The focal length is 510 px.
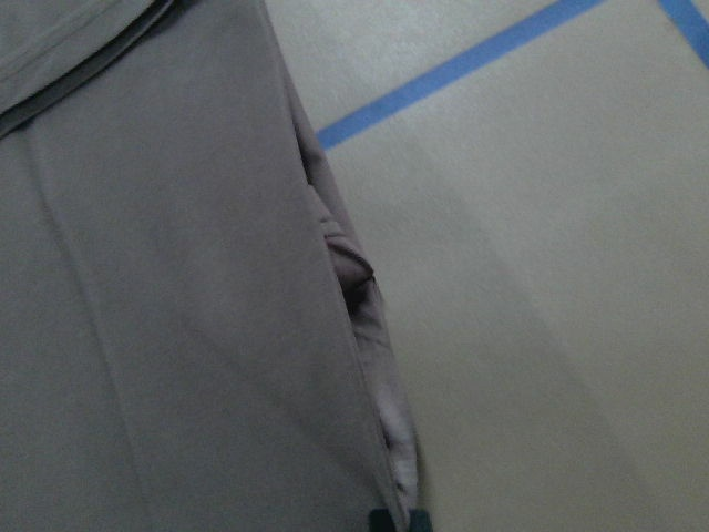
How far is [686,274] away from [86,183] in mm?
247

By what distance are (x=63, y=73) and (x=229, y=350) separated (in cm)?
15.6

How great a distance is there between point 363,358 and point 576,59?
144 millimetres

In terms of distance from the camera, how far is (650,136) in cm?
18.9

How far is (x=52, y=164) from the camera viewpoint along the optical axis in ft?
0.779

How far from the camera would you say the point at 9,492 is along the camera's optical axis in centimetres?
22.1

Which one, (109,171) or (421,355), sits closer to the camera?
(421,355)

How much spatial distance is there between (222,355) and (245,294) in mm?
26

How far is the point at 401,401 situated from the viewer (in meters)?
0.189

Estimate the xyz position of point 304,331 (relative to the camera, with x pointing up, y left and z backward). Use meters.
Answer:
(-0.026, 0.020, -0.195)

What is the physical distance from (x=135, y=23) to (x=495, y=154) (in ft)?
0.565

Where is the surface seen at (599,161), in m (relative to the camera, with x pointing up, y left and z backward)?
(0.039, -0.091, -0.192)

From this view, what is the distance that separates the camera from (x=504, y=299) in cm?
19.0

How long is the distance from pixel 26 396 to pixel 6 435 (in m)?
0.019

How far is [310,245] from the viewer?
0.198 metres

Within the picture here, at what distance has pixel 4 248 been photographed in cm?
23.8

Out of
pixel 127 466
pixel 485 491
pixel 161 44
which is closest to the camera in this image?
pixel 485 491

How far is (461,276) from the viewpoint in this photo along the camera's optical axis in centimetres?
19.5

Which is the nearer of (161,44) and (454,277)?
(454,277)

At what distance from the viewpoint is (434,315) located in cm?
19.5

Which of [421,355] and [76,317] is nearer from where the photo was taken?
[421,355]

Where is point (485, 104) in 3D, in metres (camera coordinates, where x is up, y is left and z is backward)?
(0.064, -0.052, -0.206)

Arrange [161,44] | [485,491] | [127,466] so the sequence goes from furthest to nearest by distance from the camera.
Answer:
[161,44] > [127,466] > [485,491]
